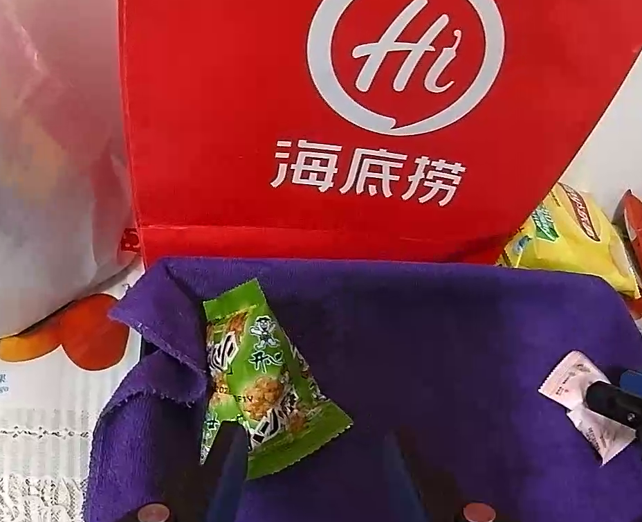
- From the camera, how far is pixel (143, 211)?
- 19.5 centimetres
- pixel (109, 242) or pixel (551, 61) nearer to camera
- Pixel (551, 61)
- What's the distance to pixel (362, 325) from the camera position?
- 24.0 centimetres
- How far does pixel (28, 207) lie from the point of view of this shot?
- 15.8 centimetres
